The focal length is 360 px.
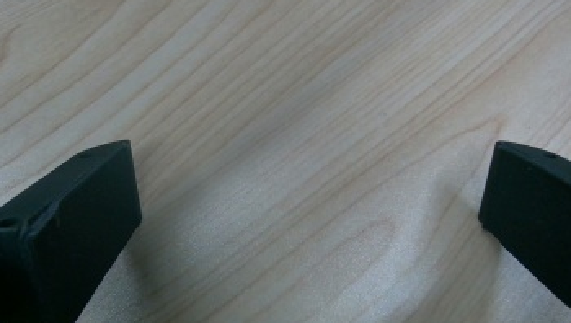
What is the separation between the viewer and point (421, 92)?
125 mm

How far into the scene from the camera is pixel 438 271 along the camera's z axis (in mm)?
101

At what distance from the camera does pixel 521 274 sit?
0.330 feet

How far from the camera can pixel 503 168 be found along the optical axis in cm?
8.4

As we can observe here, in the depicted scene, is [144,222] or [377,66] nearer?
[144,222]

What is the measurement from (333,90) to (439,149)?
1.59 inches

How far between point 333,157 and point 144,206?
6.1 centimetres

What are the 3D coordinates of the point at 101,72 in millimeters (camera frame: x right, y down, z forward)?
(-68, -33, 128)

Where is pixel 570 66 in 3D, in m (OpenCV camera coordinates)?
(0.104, -0.035, 0.129)

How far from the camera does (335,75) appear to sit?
0.127 m

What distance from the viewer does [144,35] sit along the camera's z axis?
0.443 ft

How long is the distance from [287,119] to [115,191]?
6.2 cm

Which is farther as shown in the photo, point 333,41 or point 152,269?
point 333,41

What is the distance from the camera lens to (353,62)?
12.9cm

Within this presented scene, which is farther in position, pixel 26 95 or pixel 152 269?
pixel 26 95

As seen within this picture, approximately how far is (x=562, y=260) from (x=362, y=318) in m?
0.048

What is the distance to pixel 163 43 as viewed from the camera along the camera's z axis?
0.133m

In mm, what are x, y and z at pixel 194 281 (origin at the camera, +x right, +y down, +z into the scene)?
(-25, 34, 100)

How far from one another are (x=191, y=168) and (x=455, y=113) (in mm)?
91

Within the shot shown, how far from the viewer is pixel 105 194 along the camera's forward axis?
0.072 metres

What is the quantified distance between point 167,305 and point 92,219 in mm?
41
